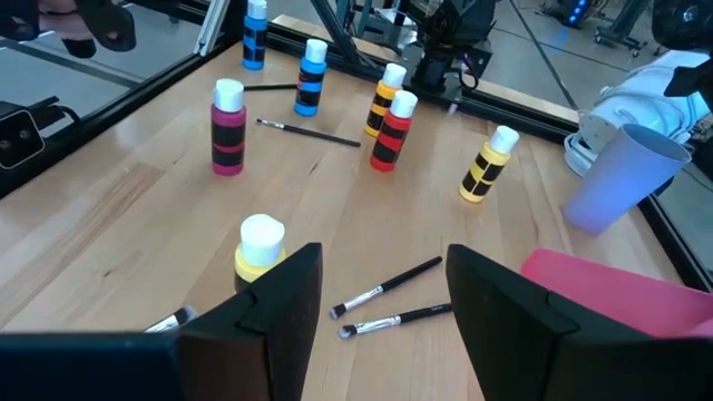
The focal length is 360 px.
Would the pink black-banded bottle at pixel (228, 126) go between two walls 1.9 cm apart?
No.
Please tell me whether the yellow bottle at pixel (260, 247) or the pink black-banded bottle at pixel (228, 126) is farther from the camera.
The pink black-banded bottle.
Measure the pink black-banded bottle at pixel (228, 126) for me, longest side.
About 10.2 cm.
